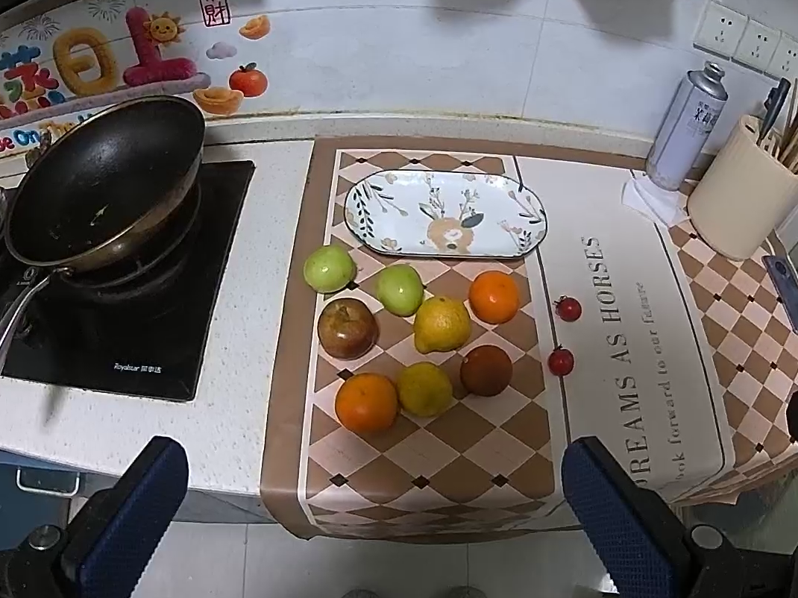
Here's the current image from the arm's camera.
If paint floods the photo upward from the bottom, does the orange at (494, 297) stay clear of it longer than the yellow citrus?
yes
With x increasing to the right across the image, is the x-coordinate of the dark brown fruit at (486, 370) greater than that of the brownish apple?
yes
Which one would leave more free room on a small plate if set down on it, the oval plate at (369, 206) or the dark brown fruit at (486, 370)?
the dark brown fruit
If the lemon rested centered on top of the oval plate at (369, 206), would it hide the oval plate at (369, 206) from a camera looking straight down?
no
